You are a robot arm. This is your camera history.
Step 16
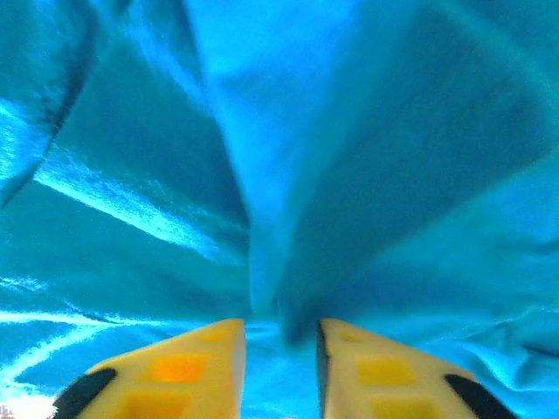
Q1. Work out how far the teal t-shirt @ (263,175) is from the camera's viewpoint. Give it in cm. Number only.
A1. 9.7

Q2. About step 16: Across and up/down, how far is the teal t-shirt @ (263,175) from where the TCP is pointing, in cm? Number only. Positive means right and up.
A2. [-0.5, 3.9]

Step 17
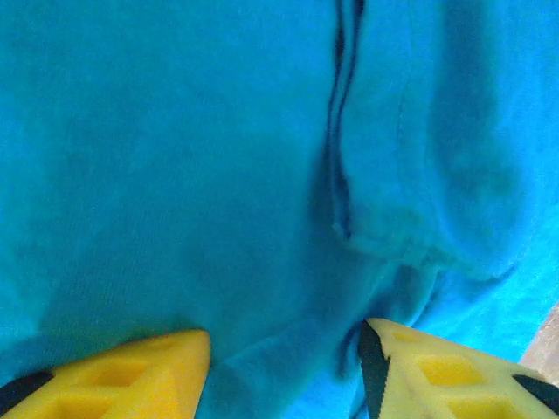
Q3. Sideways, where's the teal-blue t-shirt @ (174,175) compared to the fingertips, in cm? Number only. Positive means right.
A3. -2.1

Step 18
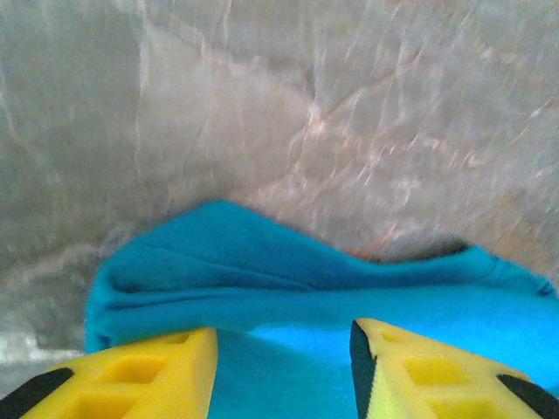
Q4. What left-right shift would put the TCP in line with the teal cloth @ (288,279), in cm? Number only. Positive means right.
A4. 0.3

